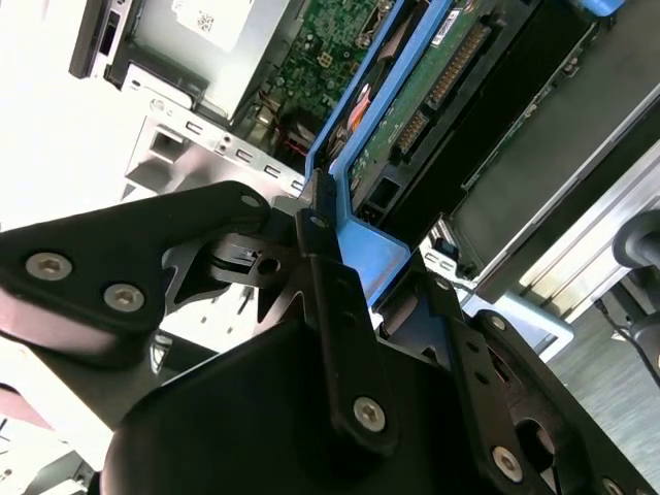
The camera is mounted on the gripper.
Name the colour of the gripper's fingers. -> Black
which one closer to camera, point (196, 184) or point (241, 84)? -> Point (241, 84)
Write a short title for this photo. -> Robot gripper at work on open electronics
Say how far the point at pixel (413, 93) is from point (170, 109). [cm] -> 19.4 centimeters
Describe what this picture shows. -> A black robotic gripper with metal screws reaches towards a blue part in an opened piece of electronic equipment with green circuit boards and metal casing.
The point at pixel (413, 93) nearer to the lens than point (297, 15)? Answer yes or no. -> Yes
